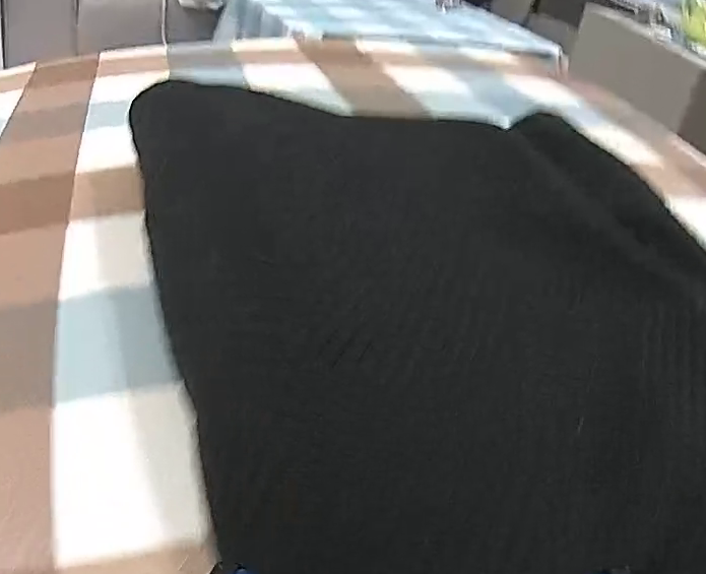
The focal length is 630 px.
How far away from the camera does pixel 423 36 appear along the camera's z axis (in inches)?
51.03

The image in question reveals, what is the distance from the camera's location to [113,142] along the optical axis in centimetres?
41.6

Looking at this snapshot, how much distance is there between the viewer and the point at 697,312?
10.25 inches

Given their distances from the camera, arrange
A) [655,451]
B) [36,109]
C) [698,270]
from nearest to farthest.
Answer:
[655,451] < [698,270] < [36,109]

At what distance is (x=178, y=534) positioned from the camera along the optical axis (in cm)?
18.0

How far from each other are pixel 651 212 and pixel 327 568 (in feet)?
0.899

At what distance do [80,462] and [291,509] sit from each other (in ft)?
0.266

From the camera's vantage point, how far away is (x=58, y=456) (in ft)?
0.651

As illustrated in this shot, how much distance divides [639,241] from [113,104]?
0.416 meters

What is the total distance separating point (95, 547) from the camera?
0.564 feet

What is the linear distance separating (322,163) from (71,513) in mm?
230

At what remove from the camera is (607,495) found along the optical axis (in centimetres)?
18.9

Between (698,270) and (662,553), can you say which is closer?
(662,553)

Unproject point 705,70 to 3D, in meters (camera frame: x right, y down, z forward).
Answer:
(0.552, -0.381, 0.852)

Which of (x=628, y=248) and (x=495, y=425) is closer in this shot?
(x=495, y=425)

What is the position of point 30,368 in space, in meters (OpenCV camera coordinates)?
(-0.135, 0.028, 0.233)

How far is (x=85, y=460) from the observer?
0.199 m

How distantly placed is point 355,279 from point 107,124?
0.960 feet

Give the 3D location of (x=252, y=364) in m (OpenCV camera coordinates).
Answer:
(-0.037, 0.027, 0.223)

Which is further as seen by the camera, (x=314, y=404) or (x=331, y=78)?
(x=331, y=78)

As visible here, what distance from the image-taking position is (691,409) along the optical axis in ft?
0.705

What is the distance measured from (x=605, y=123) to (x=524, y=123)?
237mm

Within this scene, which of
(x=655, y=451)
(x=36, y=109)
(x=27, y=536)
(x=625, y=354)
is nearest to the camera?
(x=27, y=536)
